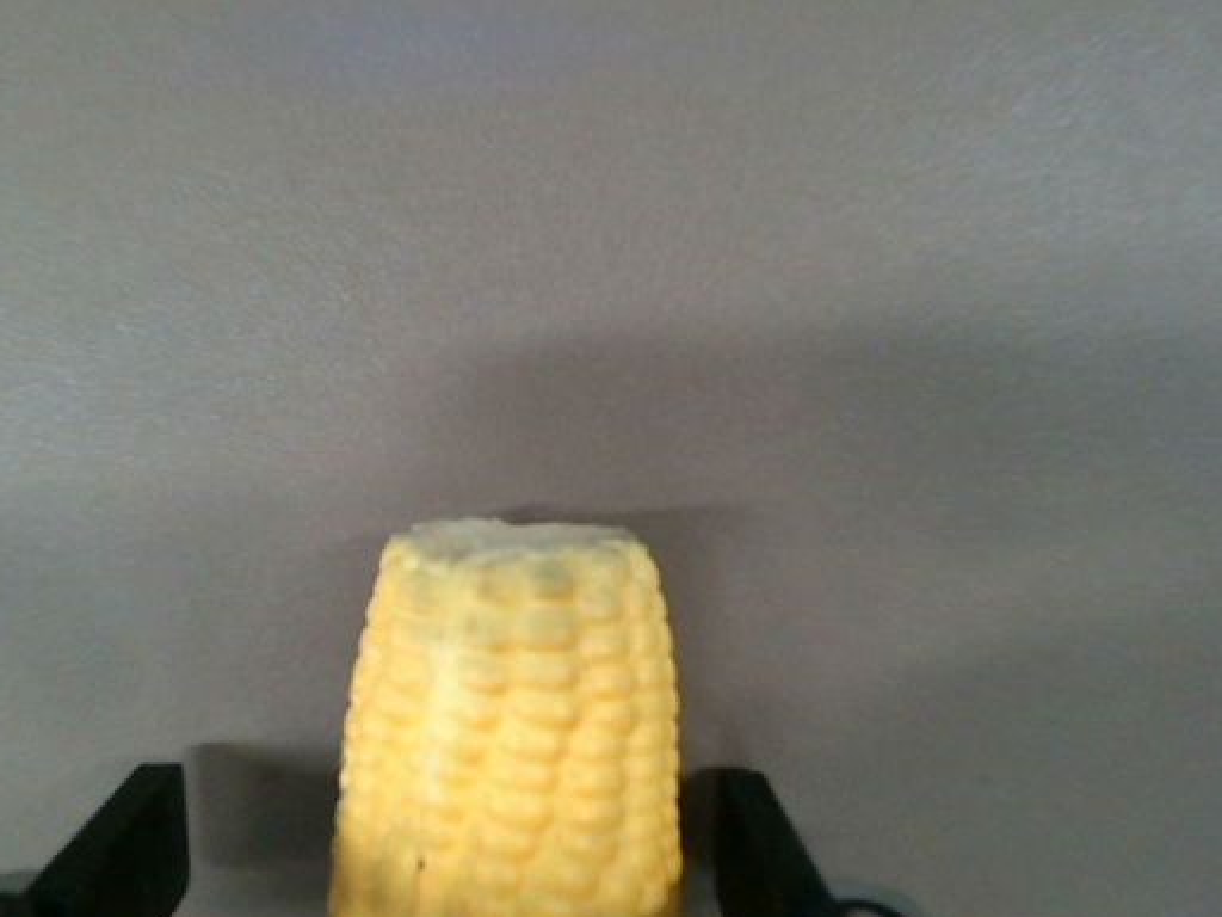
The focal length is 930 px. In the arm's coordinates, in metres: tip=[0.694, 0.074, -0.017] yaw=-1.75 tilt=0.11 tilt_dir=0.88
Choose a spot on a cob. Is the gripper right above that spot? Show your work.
Cob: at (511, 767)
Spot straight below the gripper: (460, 793)
Error right in the image ≈ 0.015 m
Error up in the image ≈ 0.028 m
Image right, in the arm's axes = (cos(yaw), sin(yaw)) = (cos(-1.75), sin(-1.75)) = (-0.178, -0.984)
Image up, in the arm's axes = (-sin(yaw), cos(yaw)) = (0.984, -0.178)
Move = error right * image right + error up * image up = 0.015 * (-0.178, -0.984) + 0.028 * (0.984, -0.178) = (0.025, -0.020) m
Target = tip + move = (0.694, 0.074) + (0.025, -0.020) = (0.719, 0.054) m
Length of the move = sqrt(0.025^2 + (-0.020)^2) = 0.032 m
Lined up (within 0.02 m)? 0.032 >= 0.02, so no
